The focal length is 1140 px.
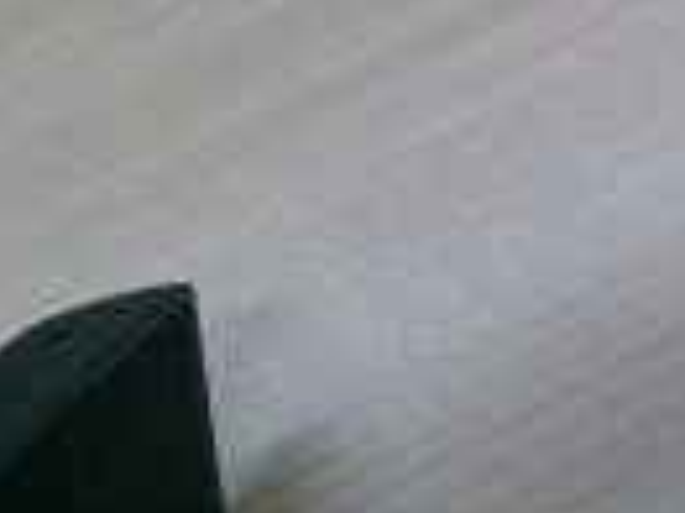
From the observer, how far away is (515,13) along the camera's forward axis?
12.3 centimetres

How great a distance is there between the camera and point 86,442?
0.077 metres

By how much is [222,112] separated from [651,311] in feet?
0.165

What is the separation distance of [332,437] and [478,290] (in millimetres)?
19

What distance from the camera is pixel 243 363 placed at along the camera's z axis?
11.1cm

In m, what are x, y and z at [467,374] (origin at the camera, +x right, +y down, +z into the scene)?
(0.012, 0.011, 0.105)

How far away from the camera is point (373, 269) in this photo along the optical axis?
11.2 cm

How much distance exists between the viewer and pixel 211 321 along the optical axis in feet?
0.374

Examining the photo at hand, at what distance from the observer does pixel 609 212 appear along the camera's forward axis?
10.9 centimetres

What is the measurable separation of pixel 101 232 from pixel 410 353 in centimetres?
3.4

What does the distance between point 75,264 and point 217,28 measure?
3.0cm

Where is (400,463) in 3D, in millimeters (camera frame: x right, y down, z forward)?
(5, 18, 102)

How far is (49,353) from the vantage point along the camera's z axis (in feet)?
0.267

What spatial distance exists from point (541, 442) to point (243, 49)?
0.183ft

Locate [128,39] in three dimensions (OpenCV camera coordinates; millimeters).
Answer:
(-22, -24, 133)

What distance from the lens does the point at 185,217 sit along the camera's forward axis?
120 millimetres

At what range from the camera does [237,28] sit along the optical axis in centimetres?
13.0
